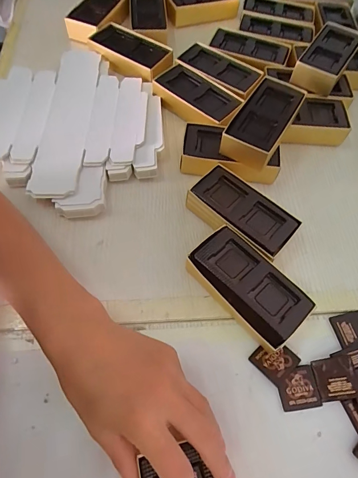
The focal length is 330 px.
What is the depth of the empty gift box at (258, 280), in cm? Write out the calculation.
Opposite edges: (203, 241), (295, 331)
Actual span ≈ 12.2 cm
Span in pixels = sqrt((295 - 203)^2 + (331 - 241)^2) = 129 px
Distance = focal length * actual span / span in pixels = 330 * 12.2 / 129 = 31.2 cm
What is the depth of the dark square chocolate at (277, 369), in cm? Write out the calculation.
Opposite edges: (259, 346), (286, 372)
Actual span ≈ 3.4 cm
Span in pixels = sqrt((286 - 259)^2 + (372 - 346)^2) = 37 px
Distance = focal length * actual span / span in pixels = 330 * 3.4 / 37 = 30.3 cm
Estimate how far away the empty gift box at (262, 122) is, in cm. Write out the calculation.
Opposite edges: (284, 82), (238, 162)
Actual span ≈ 10.5 cm
Span in pixels = sqrt((284 - 238)^2 + (162 - 82)^2) = 92 px
Distance = focal length * actual span / span in pixels = 330 * 10.5 / 92 = 37.7 cm
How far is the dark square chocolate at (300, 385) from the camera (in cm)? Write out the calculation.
Opposite edges: (299, 365), (311, 408)
Actual span ≈ 3.9 cm
Span in pixels = sqrt((311 - 299)^2 + (408 - 365)^2) = 45 px
Distance = focal length * actual span / span in pixels = 330 * 3.9 / 45 = 28.6 cm
